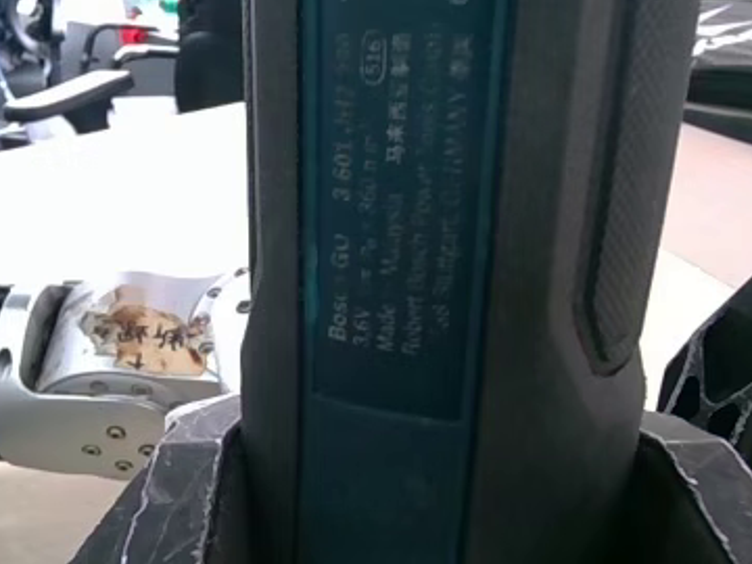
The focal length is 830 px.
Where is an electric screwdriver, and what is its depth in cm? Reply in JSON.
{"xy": [471, 5], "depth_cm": 5.7}
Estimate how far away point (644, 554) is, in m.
0.08
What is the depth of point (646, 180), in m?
0.06
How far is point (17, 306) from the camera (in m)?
0.24
